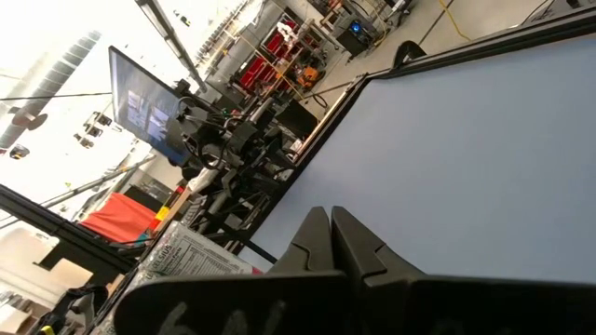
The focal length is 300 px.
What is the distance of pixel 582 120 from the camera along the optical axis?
23.1cm

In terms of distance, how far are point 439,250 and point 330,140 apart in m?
0.523

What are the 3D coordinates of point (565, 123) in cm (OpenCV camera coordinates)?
(21.3, -3.6, 24.0)

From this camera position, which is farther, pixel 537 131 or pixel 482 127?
pixel 482 127

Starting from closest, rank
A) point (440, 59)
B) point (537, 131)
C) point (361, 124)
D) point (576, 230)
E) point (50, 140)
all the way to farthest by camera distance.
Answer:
point (576, 230), point (537, 131), point (440, 59), point (361, 124), point (50, 140)

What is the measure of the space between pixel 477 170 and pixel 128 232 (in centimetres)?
348.9

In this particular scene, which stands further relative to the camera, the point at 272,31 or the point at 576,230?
the point at 272,31

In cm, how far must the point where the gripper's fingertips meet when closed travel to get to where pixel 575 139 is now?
23.2

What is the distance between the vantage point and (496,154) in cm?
27.6

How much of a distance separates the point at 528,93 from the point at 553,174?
10.8 cm

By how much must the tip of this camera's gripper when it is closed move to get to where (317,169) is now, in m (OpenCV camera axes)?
(0.021, -0.014, 0.583)

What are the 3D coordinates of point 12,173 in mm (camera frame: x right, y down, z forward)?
(-3262, 62, 3320)

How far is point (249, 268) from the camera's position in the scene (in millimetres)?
351

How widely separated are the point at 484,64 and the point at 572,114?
0.588 feet

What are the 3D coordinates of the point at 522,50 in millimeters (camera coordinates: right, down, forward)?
(255, -136, 344)

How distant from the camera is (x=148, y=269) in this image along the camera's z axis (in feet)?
0.950

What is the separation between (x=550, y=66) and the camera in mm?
288

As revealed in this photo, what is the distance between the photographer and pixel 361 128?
0.620 m

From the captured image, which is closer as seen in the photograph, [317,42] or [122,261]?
[122,261]

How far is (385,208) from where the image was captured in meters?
0.364

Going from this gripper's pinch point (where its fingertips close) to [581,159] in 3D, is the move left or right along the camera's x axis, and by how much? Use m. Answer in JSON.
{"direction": "right", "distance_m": 0.189}

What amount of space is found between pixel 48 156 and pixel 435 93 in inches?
174.00

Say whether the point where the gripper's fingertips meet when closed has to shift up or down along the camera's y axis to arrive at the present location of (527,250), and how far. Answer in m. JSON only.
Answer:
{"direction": "down", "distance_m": 0.038}

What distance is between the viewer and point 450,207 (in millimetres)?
284

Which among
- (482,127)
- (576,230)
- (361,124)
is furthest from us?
(361,124)

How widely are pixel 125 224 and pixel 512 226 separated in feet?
11.642

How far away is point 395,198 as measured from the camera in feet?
1.183
